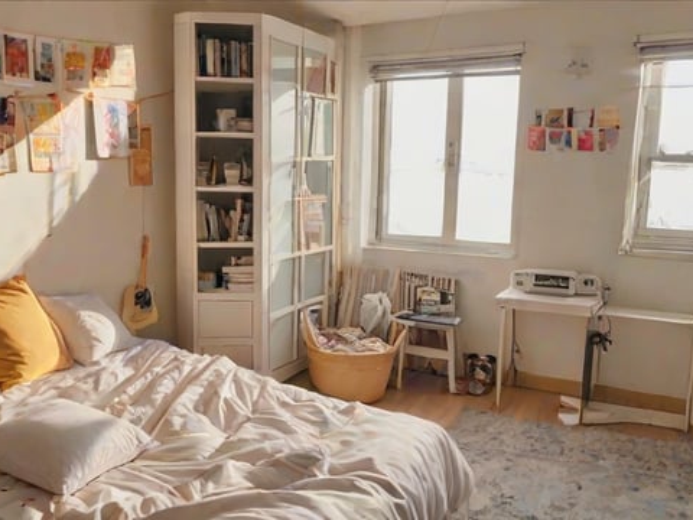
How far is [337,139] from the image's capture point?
4.49 m

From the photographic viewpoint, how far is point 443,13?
4.23 m

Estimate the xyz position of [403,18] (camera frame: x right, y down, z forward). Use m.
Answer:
(0.37, -1.57, 4.32)

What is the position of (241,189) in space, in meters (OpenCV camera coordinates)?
(-0.59, -0.40, 3.71)

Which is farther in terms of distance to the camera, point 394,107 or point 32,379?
point 394,107

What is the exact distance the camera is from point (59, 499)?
68.8 inches

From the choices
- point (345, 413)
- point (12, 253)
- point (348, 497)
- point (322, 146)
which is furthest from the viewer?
point (322, 146)

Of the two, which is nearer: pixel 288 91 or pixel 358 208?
pixel 288 91

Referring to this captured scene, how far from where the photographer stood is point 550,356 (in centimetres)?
416

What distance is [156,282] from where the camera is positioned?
3.74 metres

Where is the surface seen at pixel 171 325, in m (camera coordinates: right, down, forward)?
(-1.04, 0.39, 3.88)

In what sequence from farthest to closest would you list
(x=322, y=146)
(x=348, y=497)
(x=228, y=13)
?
(x=322, y=146) → (x=228, y=13) → (x=348, y=497)

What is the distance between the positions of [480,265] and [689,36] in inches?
66.8

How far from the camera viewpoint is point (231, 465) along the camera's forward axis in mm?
1924

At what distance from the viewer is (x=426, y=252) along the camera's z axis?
445 cm

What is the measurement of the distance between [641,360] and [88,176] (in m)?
3.24

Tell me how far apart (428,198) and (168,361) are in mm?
2254

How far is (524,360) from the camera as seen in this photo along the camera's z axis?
4238 mm

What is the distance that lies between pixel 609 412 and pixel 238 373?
7.07 feet

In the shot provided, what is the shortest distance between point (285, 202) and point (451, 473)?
2105 millimetres

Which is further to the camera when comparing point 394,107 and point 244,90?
point 394,107

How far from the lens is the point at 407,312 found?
430 cm

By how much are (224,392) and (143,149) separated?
5.37 feet
